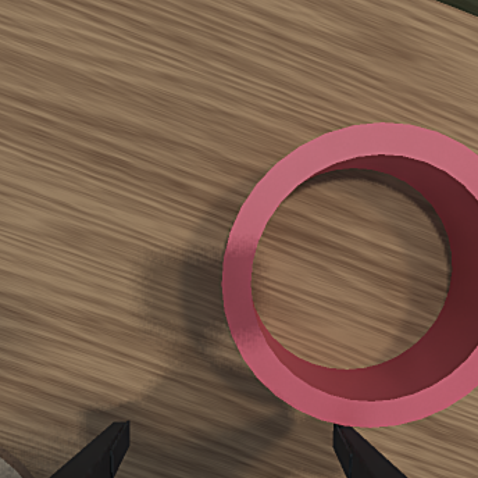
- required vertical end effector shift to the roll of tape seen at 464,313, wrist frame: up by 1.5 inches
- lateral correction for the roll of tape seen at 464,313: right by 3.1 inches
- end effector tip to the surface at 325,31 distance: 5.5 inches
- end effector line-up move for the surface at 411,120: right by 2.5 inches, then up by 4.2 inches
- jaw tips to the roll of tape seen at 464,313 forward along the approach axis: 0.3 inches
